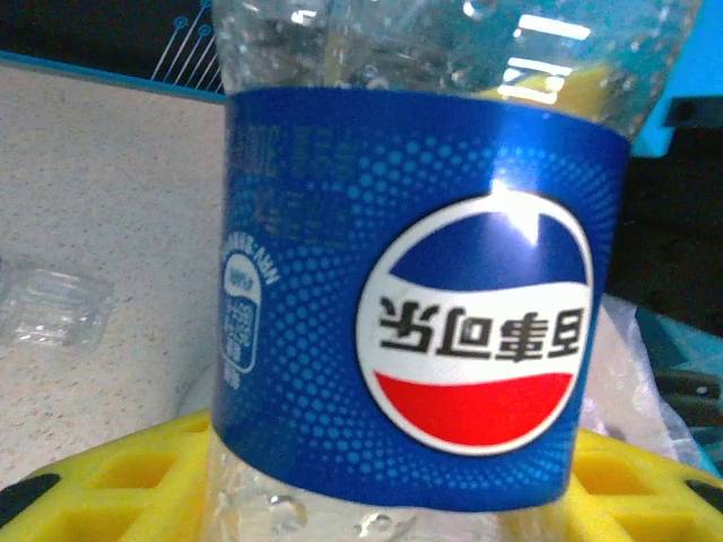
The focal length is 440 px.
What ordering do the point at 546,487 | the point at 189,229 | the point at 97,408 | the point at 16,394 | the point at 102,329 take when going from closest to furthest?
the point at 546,487, the point at 16,394, the point at 97,408, the point at 102,329, the point at 189,229

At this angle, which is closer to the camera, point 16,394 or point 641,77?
point 641,77

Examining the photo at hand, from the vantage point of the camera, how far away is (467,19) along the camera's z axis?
2.28 inches

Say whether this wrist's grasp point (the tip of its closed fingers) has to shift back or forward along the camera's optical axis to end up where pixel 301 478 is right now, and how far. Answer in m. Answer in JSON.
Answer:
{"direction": "back", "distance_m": 0.034}

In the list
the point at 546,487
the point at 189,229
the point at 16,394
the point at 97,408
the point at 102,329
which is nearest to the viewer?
the point at 546,487

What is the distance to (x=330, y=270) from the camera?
57 mm

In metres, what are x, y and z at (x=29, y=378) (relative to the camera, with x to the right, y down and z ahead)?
(-0.245, 0.080, 0.321)

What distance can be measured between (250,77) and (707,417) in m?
0.54

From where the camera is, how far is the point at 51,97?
1.530ft

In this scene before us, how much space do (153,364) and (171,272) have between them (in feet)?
0.34

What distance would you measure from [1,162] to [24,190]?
33 millimetres

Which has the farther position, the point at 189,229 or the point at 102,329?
the point at 189,229

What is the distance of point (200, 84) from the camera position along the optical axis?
0.67m

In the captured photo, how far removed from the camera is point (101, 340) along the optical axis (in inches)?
14.58

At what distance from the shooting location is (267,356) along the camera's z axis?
0.06m

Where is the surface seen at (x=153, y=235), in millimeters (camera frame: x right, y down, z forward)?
(-220, -37, 463)

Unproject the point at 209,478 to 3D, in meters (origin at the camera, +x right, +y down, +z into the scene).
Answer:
(-0.023, 0.031, 0.066)

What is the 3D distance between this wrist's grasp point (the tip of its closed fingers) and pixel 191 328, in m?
0.38

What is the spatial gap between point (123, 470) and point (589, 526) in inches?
2.65

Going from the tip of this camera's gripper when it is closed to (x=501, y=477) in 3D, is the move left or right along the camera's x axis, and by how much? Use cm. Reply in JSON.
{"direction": "right", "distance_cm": 1.7}

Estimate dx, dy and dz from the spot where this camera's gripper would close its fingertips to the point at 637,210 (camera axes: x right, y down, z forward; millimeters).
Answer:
(77, -51, 30)

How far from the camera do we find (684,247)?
11.3 cm

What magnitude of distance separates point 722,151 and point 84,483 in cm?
16.5

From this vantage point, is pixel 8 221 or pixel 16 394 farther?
pixel 8 221

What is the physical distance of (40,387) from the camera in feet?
1.06

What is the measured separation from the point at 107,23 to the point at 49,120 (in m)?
0.15

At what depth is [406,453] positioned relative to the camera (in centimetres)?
5.7
